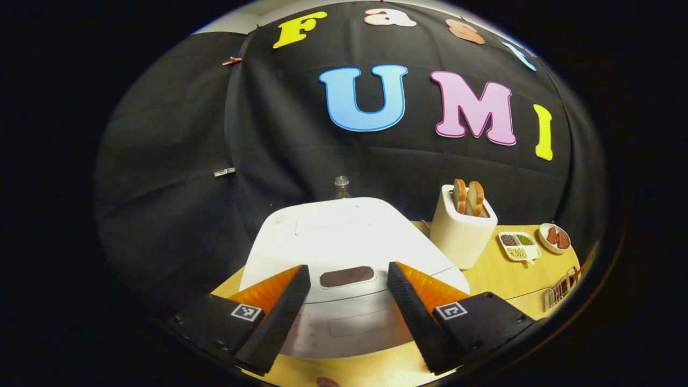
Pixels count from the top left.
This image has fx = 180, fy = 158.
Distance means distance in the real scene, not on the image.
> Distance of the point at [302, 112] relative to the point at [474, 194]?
Just about 64.5 centimetres.
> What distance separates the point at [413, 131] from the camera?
It's about 50.5 centimetres away.
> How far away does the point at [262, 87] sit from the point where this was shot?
55.6 centimetres from the camera.
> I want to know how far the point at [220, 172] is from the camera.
I'd estimate 63.6 centimetres.
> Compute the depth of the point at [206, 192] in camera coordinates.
Close to 58.7 centimetres.
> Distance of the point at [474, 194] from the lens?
Somewhere near 30.8 centimetres.
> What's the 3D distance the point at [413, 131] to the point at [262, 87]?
My estimate is 67.8 centimetres.
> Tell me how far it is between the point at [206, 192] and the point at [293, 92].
It comes to 61.4 centimetres.
